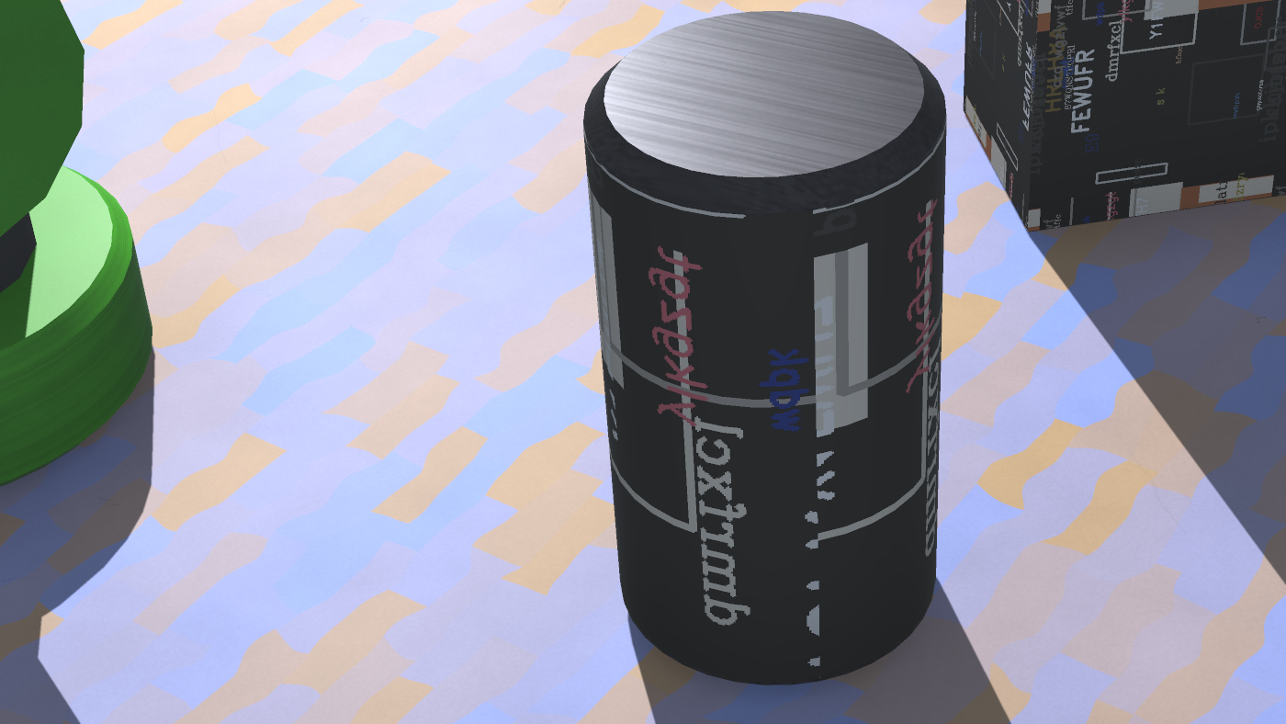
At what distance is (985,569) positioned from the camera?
522mm

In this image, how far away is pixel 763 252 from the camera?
0.43 metres

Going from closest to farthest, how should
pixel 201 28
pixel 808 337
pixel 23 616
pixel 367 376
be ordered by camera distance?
pixel 808 337
pixel 23 616
pixel 367 376
pixel 201 28

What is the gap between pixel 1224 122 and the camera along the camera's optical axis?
0.61 metres

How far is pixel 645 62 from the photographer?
1.499ft

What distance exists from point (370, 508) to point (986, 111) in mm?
202

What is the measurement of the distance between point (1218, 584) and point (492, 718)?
0.15m

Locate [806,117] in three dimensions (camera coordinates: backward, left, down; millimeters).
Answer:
(-438, -29, -44)

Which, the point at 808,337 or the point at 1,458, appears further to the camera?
the point at 1,458

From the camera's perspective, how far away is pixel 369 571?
0.53 meters

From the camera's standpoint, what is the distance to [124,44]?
722 millimetres

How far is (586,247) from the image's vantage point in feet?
2.05

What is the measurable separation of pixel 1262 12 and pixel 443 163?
21.6 centimetres

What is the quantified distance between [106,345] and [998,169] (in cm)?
23.2

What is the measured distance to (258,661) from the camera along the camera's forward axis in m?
0.51

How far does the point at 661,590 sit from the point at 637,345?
60 mm

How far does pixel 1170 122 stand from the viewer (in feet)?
1.99

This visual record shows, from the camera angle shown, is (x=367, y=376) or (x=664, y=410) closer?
(x=664, y=410)

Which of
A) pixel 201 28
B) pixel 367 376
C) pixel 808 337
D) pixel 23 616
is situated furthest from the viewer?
pixel 201 28

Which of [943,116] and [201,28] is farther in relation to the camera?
[201,28]

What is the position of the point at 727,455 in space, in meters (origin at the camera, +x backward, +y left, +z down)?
(-0.457, -0.016, 0.017)

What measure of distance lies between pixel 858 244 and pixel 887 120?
0.02 metres

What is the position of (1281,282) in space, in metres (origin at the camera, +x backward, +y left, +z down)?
(-0.597, -0.155, -0.019)
